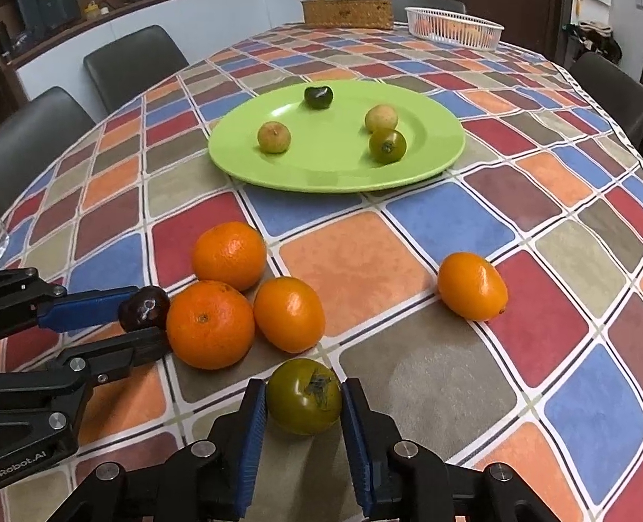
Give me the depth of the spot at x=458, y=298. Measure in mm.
Approximately 141mm.
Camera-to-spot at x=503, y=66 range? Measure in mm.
Approximately 506mm.
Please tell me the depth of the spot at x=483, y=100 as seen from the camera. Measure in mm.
Approximately 349mm.
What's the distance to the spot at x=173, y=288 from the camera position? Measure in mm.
Approximately 179mm.
